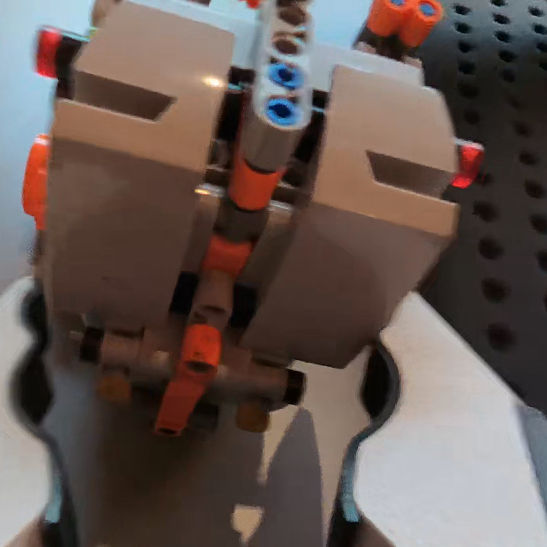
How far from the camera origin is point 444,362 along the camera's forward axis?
0.332 ft

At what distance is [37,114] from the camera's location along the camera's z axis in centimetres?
24.9

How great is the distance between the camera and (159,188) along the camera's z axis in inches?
3.18

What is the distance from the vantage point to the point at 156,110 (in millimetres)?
84

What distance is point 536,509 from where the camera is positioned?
7.3cm

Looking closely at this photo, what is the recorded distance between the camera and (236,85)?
9.2cm

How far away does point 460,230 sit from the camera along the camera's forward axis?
8.96 inches

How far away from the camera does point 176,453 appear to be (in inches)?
6.48

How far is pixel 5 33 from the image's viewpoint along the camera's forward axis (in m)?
0.282
